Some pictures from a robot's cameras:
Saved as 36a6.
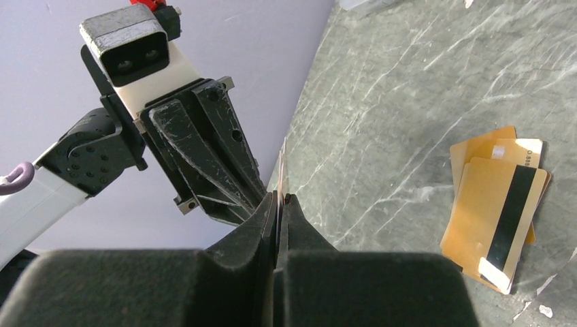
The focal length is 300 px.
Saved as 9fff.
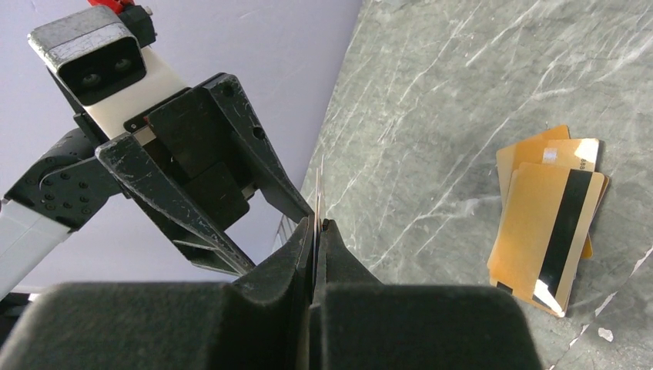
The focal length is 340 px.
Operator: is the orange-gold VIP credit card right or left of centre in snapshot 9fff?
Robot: Right
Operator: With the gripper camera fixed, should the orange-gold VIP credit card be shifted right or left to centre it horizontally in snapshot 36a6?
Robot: Left
